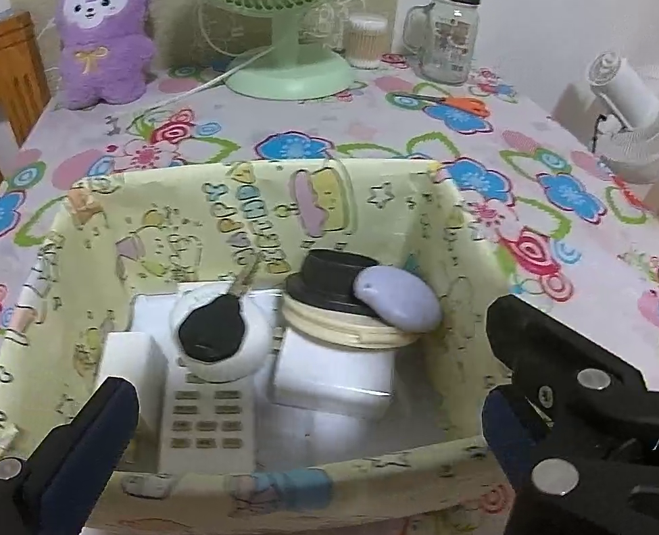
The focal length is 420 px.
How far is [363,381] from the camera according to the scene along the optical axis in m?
0.189

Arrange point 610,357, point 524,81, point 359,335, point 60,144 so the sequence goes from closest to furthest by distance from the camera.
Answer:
point 610,357 → point 359,335 → point 60,144 → point 524,81

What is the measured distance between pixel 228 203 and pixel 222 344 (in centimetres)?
7.2

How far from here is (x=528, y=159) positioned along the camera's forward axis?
0.418 metres

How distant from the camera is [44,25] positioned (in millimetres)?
420

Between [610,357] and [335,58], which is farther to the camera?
[335,58]

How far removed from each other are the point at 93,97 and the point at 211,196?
1.281 feet

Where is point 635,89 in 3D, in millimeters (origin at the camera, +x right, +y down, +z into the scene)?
(596, -338, 587)

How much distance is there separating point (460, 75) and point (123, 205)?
510 mm

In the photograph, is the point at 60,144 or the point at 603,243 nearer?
the point at 603,243

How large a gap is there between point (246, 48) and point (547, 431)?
2.090 feet

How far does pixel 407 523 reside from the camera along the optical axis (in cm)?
17.5

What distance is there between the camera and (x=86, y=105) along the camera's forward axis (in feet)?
1.466

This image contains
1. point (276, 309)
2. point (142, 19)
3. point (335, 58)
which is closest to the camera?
point (276, 309)

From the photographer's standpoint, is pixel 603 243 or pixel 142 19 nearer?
pixel 603 243

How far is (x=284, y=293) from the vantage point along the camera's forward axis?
209 millimetres

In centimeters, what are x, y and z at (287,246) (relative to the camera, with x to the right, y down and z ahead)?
(-2.3, -1.2, 22.7)

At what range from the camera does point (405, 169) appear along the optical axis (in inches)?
8.23

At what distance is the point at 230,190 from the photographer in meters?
0.200

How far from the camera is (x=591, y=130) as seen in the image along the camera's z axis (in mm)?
878

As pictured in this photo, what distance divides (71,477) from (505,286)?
0.156 meters

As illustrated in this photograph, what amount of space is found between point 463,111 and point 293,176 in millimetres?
370

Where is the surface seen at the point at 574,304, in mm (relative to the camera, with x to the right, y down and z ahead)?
(187, 29, 277)
